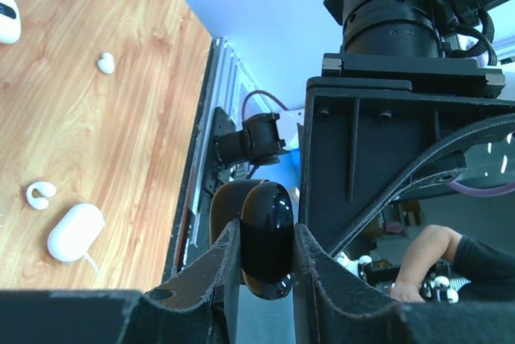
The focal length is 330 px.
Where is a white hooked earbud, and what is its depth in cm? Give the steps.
Pixel: (44, 188)
Opposite edges: (32, 206), (46, 182)
Apparent size = sqrt((46 - 32)**2 + (206 - 182)**2) = 28 px
Actual size ~ 2.6 cm
Depth = focal length * actual size / apparent size = 330 * 2.6 / 28 = 30.6 cm
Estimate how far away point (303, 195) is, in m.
0.16
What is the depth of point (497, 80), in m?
0.16
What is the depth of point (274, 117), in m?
0.57
